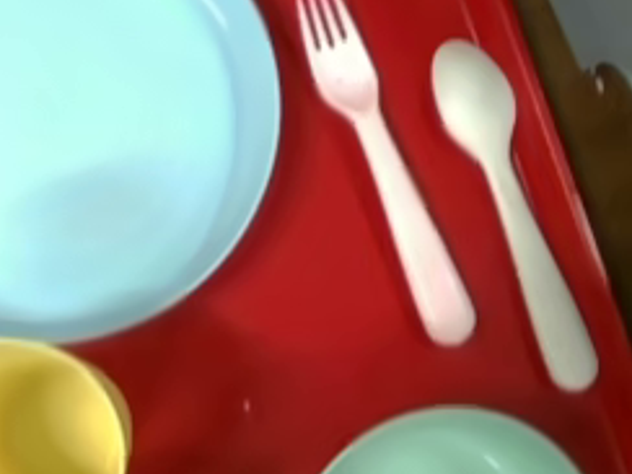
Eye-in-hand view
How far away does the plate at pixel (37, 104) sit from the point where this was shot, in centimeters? 35.0 cm.
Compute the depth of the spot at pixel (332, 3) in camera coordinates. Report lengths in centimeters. 36.1 cm.
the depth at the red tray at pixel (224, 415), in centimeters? 34.3 cm.
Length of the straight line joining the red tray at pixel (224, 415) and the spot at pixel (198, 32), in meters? 0.158 m.
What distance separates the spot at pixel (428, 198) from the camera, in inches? 14.1 in.
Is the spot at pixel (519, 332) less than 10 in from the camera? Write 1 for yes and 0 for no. 0
